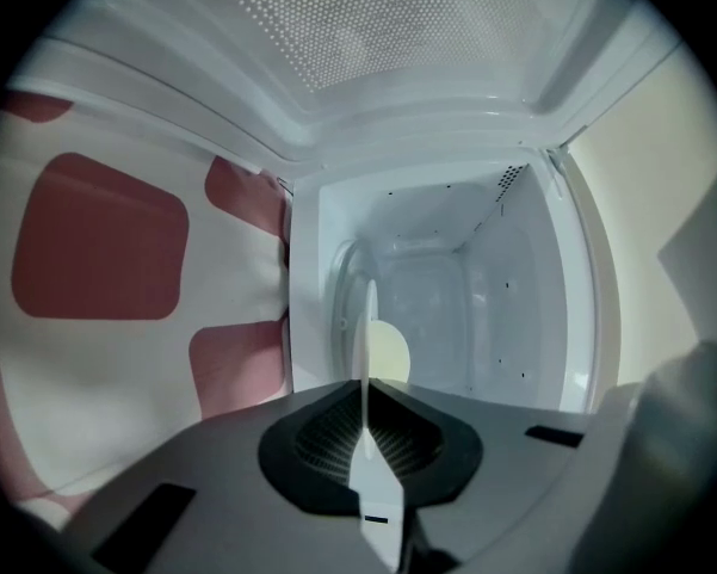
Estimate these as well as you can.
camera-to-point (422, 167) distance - 12.3 cm
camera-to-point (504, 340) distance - 20.4 cm
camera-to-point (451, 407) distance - 6.3 cm
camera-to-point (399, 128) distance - 9.1 cm
